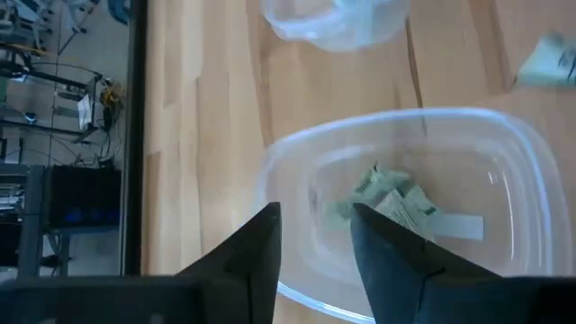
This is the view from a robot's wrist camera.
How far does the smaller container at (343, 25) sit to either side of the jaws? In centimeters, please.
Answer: right: 1.8 cm
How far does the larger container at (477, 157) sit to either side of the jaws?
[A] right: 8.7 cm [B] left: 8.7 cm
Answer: A
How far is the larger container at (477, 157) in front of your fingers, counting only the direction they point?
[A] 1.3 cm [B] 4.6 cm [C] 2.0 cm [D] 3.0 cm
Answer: B
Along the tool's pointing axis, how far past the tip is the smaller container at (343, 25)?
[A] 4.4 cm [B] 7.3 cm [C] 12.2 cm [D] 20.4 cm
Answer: B
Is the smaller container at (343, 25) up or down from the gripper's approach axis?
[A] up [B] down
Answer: A
